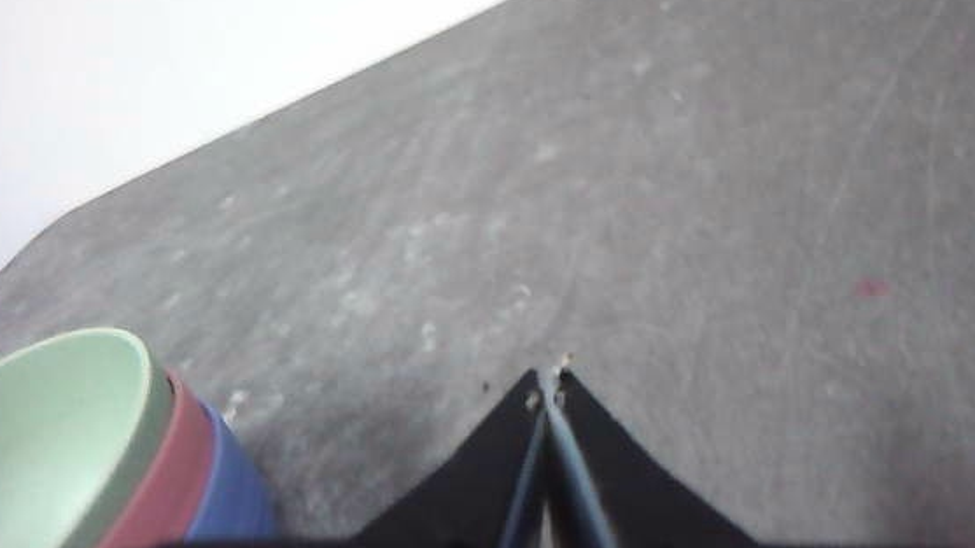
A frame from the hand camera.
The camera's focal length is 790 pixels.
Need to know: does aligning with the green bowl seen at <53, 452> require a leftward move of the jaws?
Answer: yes
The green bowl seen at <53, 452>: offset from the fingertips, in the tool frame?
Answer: left 19.4 cm, down 11.8 cm, forward 15.4 cm
